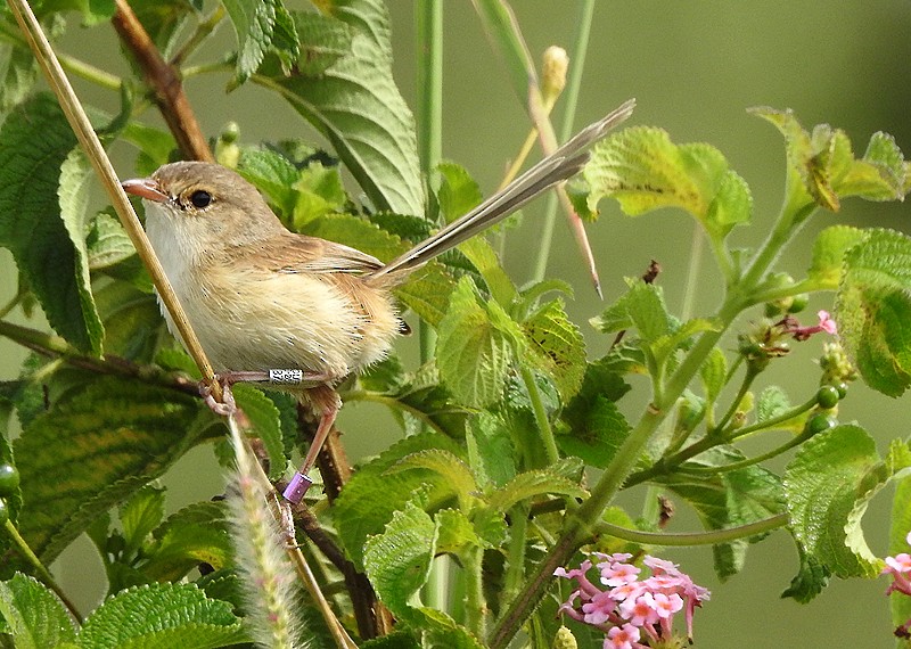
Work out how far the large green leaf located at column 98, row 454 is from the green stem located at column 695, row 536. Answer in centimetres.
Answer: I get 10.3 centimetres.
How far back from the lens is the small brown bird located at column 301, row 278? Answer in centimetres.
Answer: Close to 34.4 centimetres.
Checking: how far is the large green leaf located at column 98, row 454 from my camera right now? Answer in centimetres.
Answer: Maybe 32.3 centimetres.
